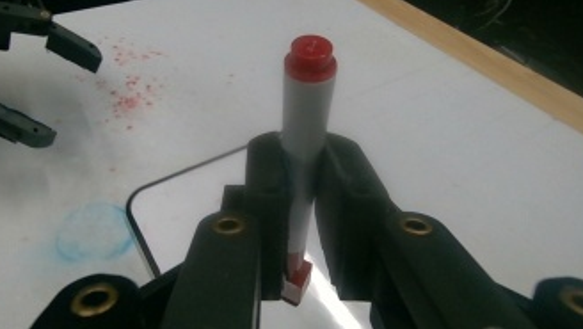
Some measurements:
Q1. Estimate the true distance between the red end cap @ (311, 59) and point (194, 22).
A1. 39.0 cm

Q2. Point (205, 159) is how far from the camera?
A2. 28.8 cm

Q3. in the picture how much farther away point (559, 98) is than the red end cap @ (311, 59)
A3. 34.2 cm

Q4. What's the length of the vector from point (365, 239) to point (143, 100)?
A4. 29.5 cm

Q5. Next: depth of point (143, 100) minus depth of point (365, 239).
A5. 24.8 cm

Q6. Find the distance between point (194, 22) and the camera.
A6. 42.4 cm

